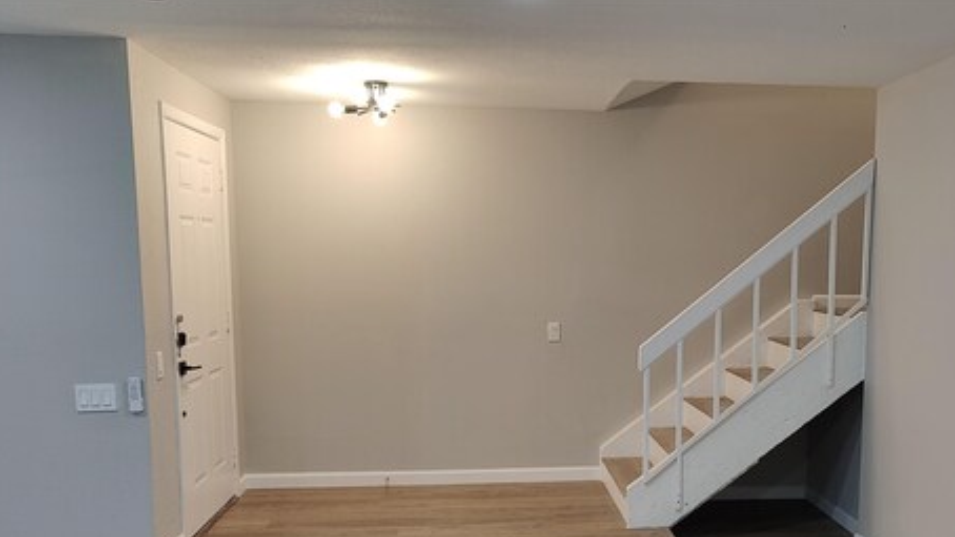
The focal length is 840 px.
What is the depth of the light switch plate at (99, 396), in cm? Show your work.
Endpoints: (74, 397), (118, 397)
True size: about 18.9 cm
Size in the image = 118 - 74 = 44 px
Distance = focal length * true size / size in the image = 840 * 18.9 / 44 = 360.8 cm
